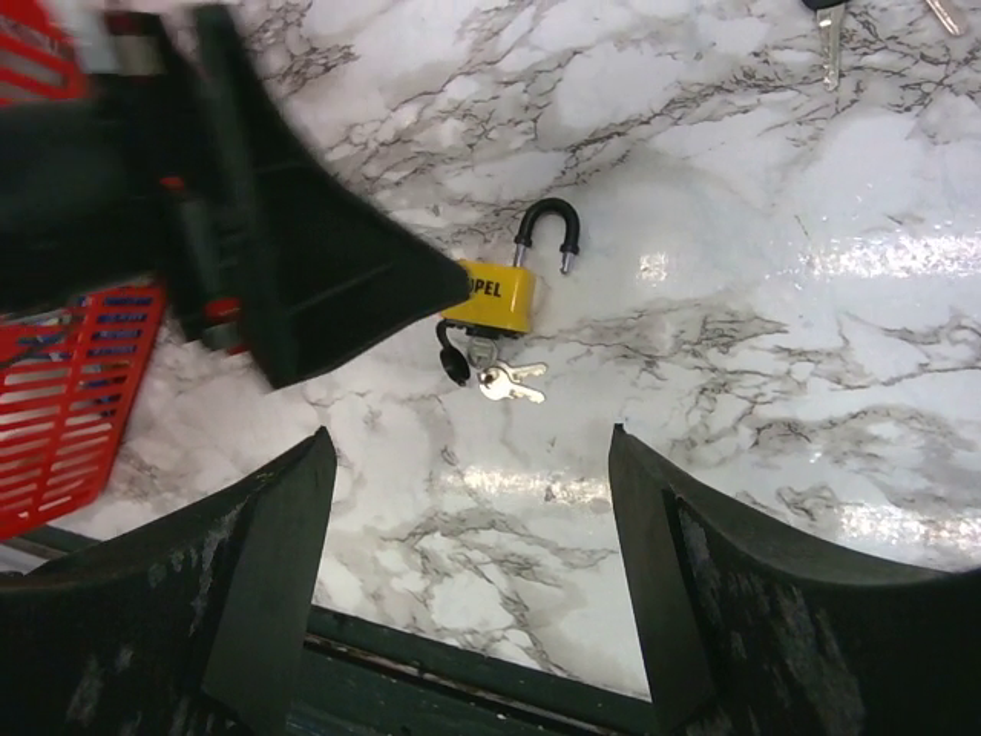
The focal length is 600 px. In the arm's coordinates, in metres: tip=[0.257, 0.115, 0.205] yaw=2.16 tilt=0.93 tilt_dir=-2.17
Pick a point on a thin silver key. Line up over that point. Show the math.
Thin silver key: at (955, 29)
Going straight down, the gripper lands at: (644, 397)
Error right in the picture ≈ 0.133 m
Error up in the picture ≈ 0.158 m
Picture right, in the arm's axes = (cos(yaw), sin(yaw)) = (cos(2.16), sin(2.16)) = (-0.556, 0.831)
Picture up, in the arm's axes = (-sin(yaw), cos(yaw)) = (-0.831, -0.556)
Move = error right × picture right + error up × picture up = 0.133 × (-0.556, 0.831) + 0.158 × (-0.831, -0.556) = (-0.205, 0.023) m
New position = tip + move = (0.257, 0.115) + (-0.205, 0.023) = (0.052, 0.138) m
Length of the move = √((-0.205)² + 0.023²) = 0.206 m
Lined up to begin with (within 0.02 m)? 0.206 ≥ 0.02, so no
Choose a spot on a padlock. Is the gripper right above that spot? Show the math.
Padlock: at (495, 313)
Going straight down, the gripper lands at: (644, 397)
Error right in the picture ≈ -0.072 m
Error up in the picture ≈ 0.045 m
Picture right, in the arm's axes = (cos(yaw), sin(yaw)) = (cos(2.16), sin(2.16)) = (-0.556, 0.831)
Picture up, in the arm's axes = (-sin(yaw), cos(yaw)) = (-0.831, -0.556)
Move = error right × picture right + error up × picture up = -0.072 × (-0.556, 0.831) + 0.045 × (-0.831, -0.556) = (0.003, -0.085) m
New position = tip + move = (0.257, 0.115) + (0.003, -0.085) = (0.260, 0.030) m
Length of the move = √(0.003² + (-0.085)²) = 0.085 m
Lined up (within 0.02 m)? 0.085 ≥ 0.02, so no
